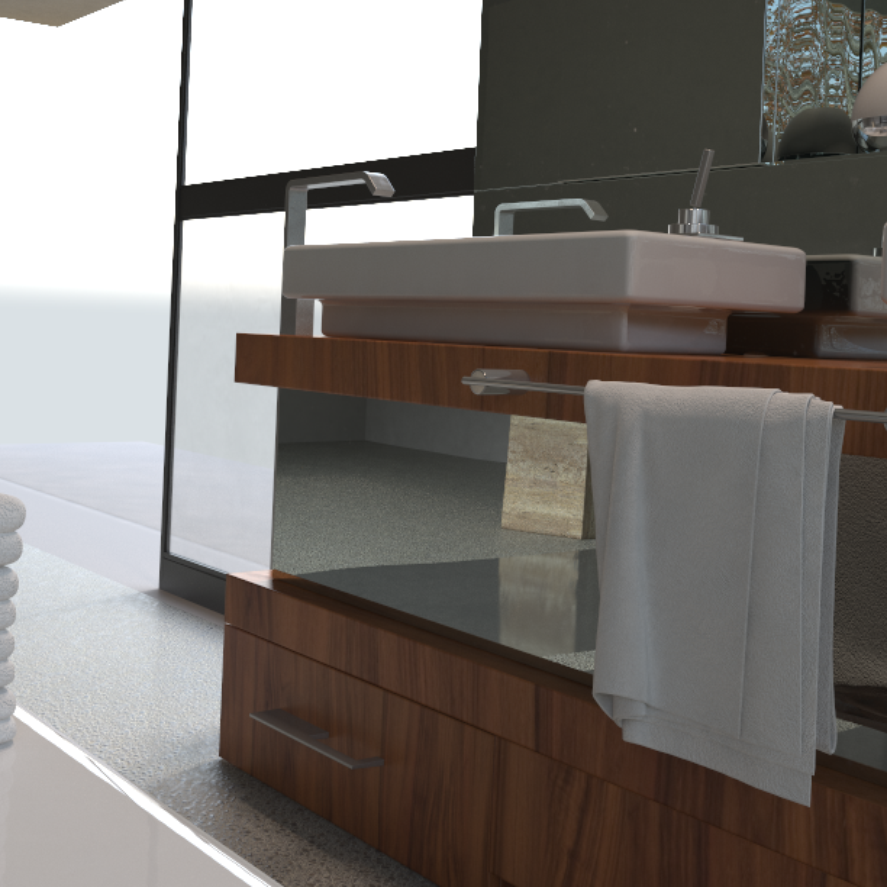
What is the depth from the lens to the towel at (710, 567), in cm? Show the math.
Edge pixels: (747, 387), (747, 785)
Real size across the view: about 39.1 cm
Size in pixels = 785 - 387 = 398 px
Focal length: about 1290 px
Distance from the camera = focal length * real size / size in pixels = 1290 * 39.1 / 398 = 126.7 cm
